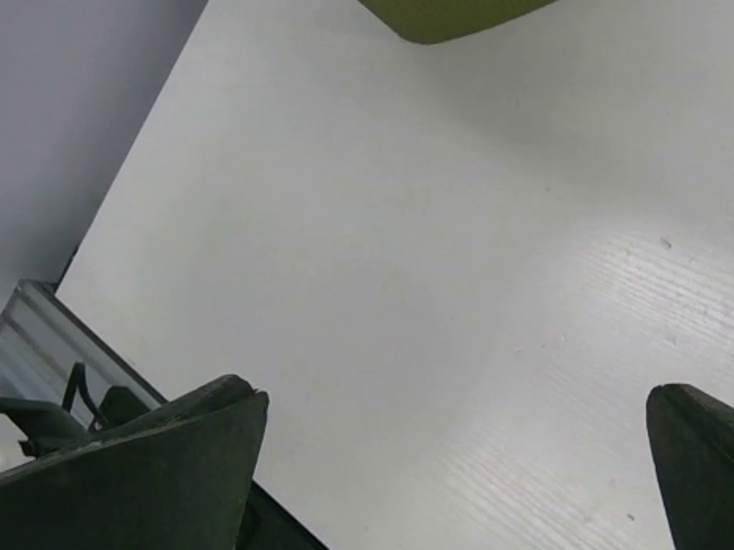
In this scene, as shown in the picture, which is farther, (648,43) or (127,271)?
(127,271)

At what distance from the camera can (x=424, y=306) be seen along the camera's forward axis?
490mm

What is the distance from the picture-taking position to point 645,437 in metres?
0.39

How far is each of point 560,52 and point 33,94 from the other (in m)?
0.48

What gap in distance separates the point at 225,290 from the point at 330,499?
203mm

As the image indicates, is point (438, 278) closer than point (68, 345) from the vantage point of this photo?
Yes

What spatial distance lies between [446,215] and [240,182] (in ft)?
0.68

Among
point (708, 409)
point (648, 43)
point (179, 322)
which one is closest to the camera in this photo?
point (708, 409)

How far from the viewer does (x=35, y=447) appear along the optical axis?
45.7 cm

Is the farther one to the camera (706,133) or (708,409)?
(706,133)

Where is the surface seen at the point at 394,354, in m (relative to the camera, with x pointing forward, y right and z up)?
(0.494, 0.021, -0.059)

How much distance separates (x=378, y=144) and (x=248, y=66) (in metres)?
0.17

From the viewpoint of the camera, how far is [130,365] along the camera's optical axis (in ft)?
2.10

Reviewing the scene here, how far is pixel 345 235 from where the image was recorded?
1.775 ft

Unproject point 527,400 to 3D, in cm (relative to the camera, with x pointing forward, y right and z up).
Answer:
(43.2, 10.6, -8.2)

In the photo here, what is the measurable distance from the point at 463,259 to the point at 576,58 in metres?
0.16

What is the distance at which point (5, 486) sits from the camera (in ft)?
0.29

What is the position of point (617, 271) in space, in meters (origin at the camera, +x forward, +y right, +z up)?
(0.418, 0.161, 0.002)

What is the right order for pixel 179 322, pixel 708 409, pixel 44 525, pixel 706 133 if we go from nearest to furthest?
1. pixel 44 525
2. pixel 708 409
3. pixel 706 133
4. pixel 179 322

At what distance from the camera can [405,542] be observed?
1.502 feet

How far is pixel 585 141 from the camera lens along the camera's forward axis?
0.45 metres

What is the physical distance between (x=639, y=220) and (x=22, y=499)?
40.3 centimetres

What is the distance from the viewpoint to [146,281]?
653 millimetres
